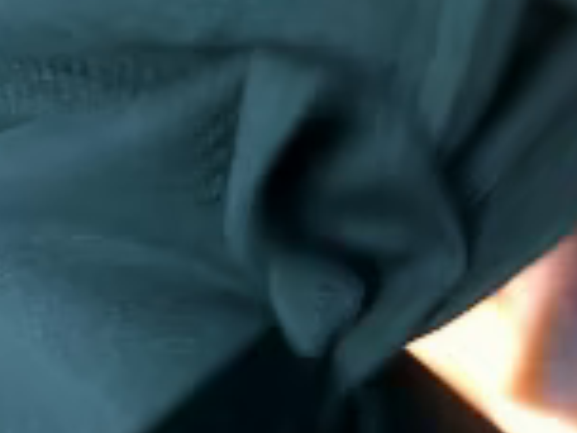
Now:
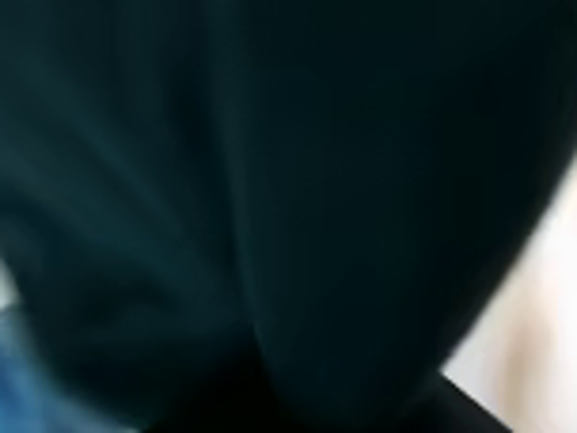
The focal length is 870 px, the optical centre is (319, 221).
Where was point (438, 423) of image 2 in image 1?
on the gripper
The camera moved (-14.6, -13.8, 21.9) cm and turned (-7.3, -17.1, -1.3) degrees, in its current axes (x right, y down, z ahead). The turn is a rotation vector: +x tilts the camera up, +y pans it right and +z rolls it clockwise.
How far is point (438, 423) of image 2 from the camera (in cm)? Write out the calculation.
Same point in image 1: it moves with the camera, so can't triangulate
Depth by eye: about 11.8 cm
